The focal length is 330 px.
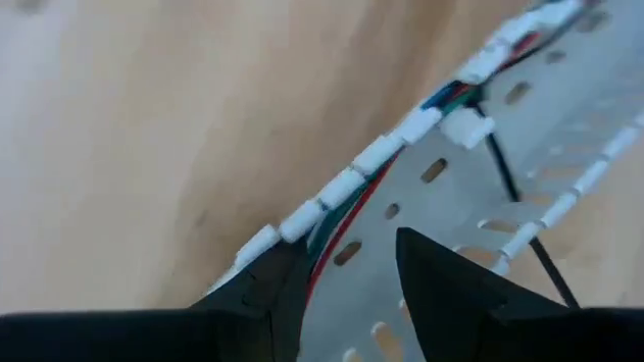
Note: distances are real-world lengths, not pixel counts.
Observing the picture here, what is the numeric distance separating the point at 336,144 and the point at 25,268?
0.469 ft

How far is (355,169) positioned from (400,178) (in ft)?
0.191

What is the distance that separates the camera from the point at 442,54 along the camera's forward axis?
15.0 cm

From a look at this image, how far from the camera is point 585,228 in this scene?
0.143 meters

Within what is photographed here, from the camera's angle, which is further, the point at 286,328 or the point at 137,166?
the point at 137,166

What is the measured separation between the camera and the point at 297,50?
15.0 cm

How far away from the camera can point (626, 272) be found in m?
0.142

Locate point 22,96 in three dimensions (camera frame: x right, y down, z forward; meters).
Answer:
(-0.133, -0.038, 0.147)

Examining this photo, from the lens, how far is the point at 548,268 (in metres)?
0.142

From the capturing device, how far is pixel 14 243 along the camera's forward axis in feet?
0.461

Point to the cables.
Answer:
[347,222]

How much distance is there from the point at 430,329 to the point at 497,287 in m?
0.023

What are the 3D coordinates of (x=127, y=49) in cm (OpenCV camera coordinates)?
(-8.8, -5.9, 14.9)

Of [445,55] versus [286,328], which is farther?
[445,55]

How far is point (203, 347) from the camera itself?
0.117 feet

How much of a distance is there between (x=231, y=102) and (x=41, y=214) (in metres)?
0.095

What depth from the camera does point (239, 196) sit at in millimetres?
144
